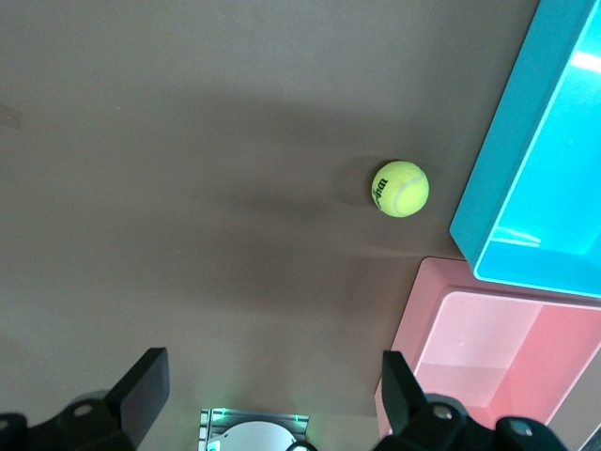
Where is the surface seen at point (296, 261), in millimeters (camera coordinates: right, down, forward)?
(-9, 49, 520)

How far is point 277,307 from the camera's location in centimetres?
55.2

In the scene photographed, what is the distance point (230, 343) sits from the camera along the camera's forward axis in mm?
578

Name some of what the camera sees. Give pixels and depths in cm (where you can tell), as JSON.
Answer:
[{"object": "blue bin", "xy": [512, 179], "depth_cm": 37.9}, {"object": "tennis ball", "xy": [399, 188], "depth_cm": 41.3}, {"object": "pink tub", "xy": [442, 330]}]

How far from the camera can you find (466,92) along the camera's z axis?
0.432 meters

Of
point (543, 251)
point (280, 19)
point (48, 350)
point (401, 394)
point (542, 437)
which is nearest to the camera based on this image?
point (542, 437)

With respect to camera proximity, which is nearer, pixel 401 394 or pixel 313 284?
pixel 401 394

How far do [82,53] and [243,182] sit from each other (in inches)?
8.86

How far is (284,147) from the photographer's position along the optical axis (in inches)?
17.71

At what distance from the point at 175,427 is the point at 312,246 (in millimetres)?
447

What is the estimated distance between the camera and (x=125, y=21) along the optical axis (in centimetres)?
38.4

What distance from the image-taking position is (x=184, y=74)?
0.409 meters

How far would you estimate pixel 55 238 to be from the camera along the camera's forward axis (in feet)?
1.595

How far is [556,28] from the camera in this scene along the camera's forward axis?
1.162ft

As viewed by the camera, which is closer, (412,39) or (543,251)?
(412,39)

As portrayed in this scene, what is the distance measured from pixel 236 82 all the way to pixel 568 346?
584 millimetres

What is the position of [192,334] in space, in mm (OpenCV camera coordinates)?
(-173, 169, 568)

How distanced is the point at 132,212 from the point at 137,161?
7.1 centimetres
